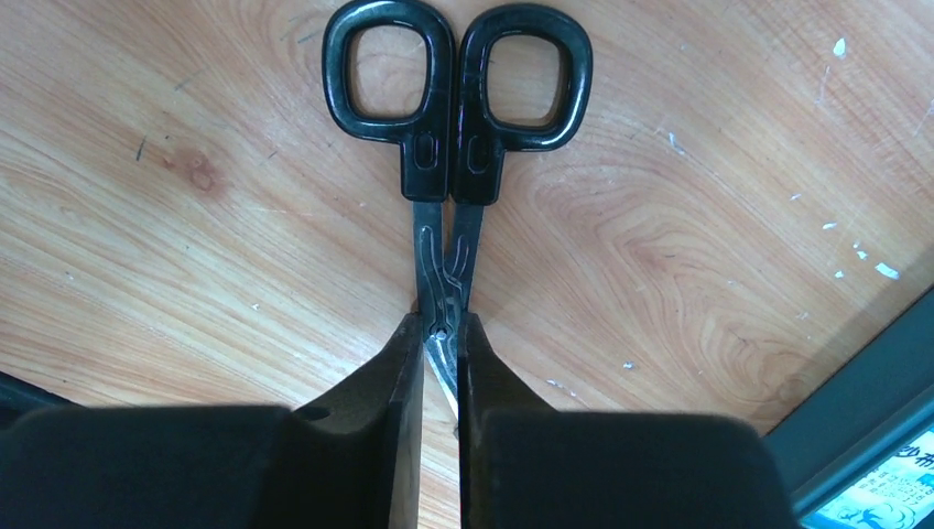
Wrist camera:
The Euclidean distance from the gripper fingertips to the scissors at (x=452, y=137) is 5.9 cm.
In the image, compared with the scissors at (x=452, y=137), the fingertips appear lower.
